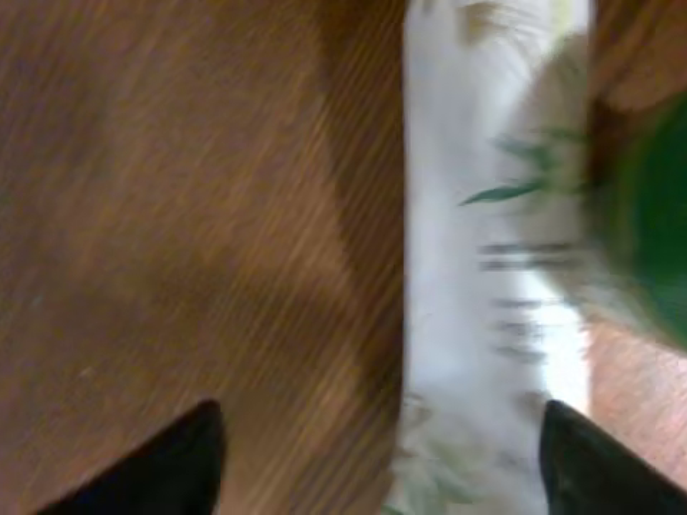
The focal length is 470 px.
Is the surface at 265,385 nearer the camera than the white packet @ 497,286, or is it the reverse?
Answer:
the white packet @ 497,286
